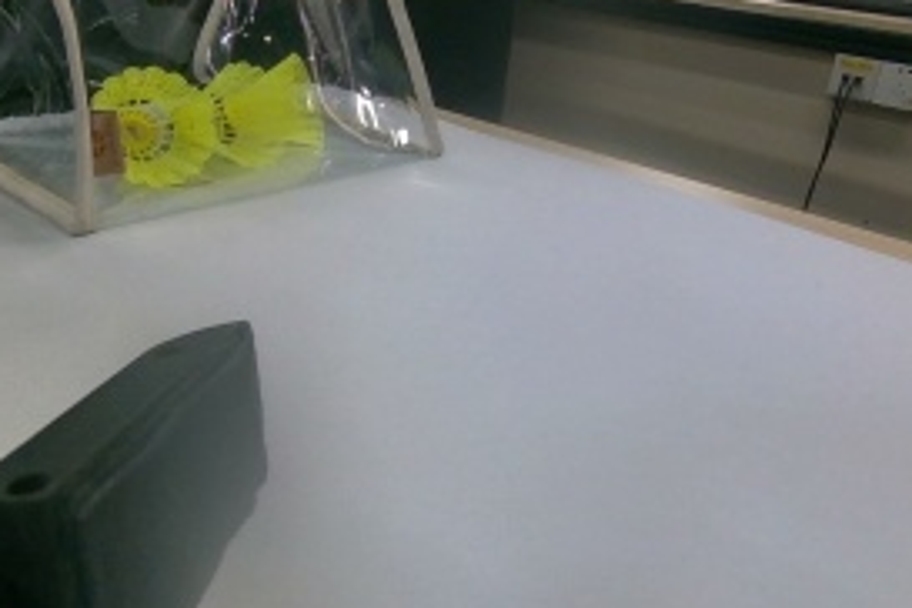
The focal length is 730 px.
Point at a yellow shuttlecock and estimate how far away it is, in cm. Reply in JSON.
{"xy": [152, 98], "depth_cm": 37.2}
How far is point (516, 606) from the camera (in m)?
0.180
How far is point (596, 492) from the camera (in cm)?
22.0
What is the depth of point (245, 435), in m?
0.074
